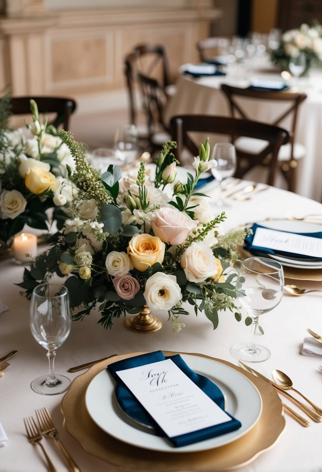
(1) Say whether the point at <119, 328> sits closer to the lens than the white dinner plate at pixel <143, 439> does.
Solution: no
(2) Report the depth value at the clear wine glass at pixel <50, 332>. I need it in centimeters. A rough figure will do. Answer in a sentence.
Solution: Measured from the camera, the clear wine glass at pixel <50, 332> is 133 centimeters away.
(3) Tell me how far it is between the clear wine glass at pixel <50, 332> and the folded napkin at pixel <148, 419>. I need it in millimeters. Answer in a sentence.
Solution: A string stretched from the clear wine glass at pixel <50, 332> to the folded napkin at pixel <148, 419> would measure 211 millimeters.
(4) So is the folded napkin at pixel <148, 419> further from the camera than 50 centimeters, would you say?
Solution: yes
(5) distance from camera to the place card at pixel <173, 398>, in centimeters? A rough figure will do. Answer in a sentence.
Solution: Looking through the camera, the place card at pixel <173, 398> is about 132 centimeters away.
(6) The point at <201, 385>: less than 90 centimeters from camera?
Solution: no
